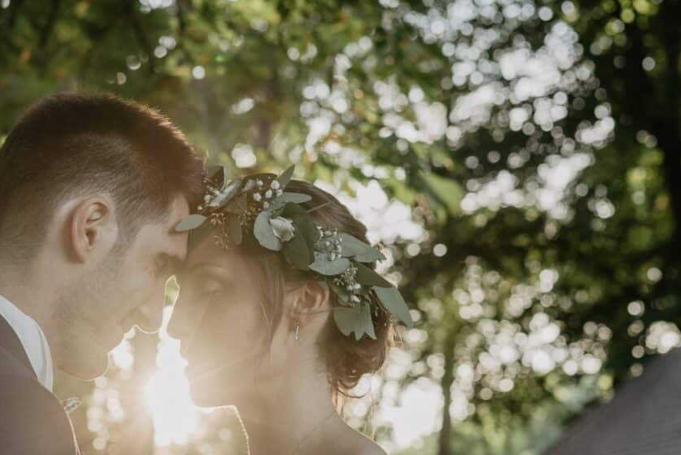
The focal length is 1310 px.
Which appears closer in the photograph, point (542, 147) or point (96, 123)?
point (96, 123)

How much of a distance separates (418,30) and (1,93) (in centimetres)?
283

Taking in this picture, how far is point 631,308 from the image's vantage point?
1075 inches

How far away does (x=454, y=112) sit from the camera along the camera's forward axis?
27353 mm

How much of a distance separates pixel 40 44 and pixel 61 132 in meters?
5.47

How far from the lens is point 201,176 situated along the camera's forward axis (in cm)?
357

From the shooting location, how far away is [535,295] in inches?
1155

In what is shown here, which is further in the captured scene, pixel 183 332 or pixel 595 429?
pixel 595 429

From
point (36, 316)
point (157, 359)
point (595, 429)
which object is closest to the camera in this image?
point (36, 316)

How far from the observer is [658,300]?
26.5 meters

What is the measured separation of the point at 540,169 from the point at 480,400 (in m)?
5.37

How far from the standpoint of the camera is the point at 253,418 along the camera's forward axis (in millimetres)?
4059

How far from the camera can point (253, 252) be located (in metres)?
3.82

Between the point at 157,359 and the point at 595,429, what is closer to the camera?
the point at 157,359

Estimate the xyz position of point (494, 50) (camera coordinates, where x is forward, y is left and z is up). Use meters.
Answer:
(28.23, -3.18, 3.72)

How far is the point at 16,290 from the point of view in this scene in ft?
9.20

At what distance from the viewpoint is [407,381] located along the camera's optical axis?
2871cm

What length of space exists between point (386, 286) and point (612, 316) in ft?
79.1

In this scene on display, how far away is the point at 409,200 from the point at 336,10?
5.67 ft

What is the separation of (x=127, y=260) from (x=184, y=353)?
0.97 metres

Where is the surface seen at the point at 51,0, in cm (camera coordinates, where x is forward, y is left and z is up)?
(874, 195, 154)

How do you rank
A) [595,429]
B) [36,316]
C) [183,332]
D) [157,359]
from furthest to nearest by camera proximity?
[595,429] > [157,359] > [183,332] > [36,316]

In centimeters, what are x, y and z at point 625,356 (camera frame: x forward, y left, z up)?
(2618, -547, -251)
